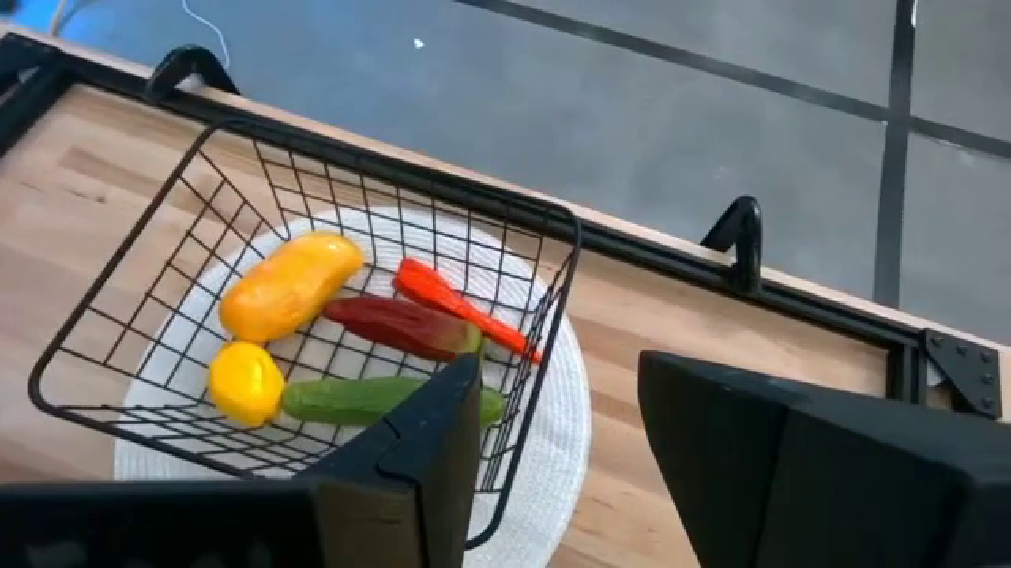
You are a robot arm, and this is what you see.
With axes x right, y down, z forward, give the vector in mm that goes from the camera to the cucumber.
-135, 85, 376

